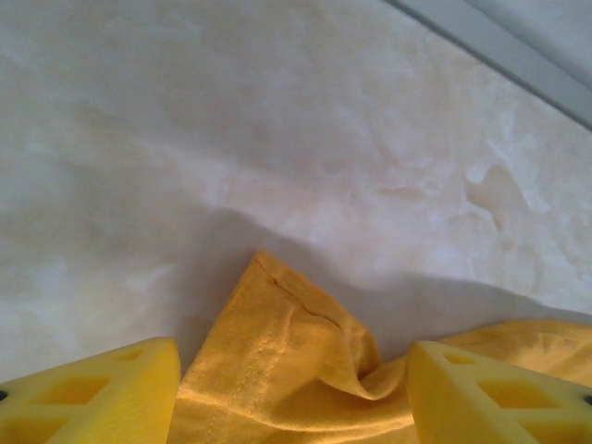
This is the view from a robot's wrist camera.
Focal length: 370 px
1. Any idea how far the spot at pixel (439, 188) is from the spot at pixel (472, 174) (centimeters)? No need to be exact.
roughly 2 centimeters
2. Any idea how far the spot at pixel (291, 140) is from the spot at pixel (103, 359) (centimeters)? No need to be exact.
roughly 9 centimeters
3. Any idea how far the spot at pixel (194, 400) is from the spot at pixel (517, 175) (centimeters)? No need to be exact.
roughly 18 centimeters
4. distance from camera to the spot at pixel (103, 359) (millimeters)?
roughly 78 millimeters
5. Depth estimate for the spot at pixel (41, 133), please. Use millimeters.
roughly 104 millimeters
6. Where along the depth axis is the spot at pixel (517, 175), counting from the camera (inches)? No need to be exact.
roughly 7 inches
